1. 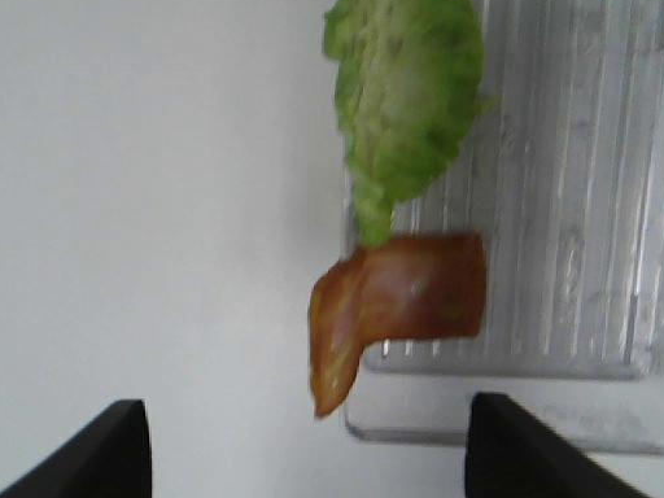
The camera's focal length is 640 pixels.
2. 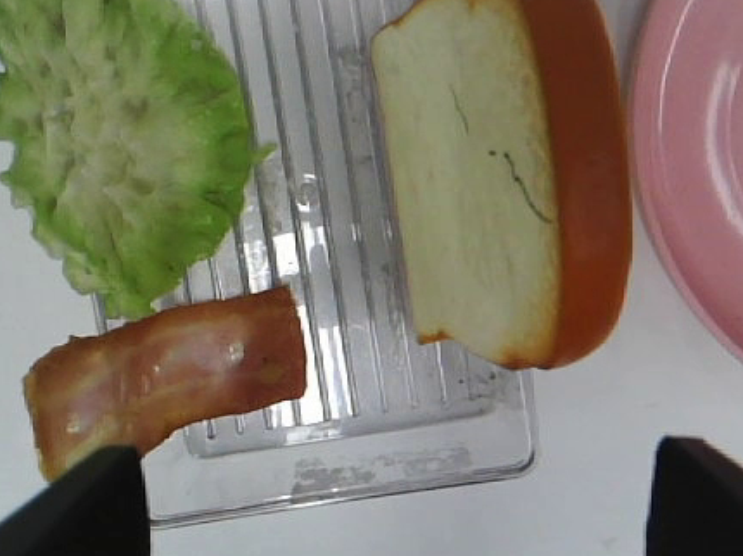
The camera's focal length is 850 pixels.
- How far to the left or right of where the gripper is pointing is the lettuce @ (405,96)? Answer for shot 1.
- right: 1.6 inches
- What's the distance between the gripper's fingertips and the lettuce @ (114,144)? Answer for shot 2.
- 7.8 inches
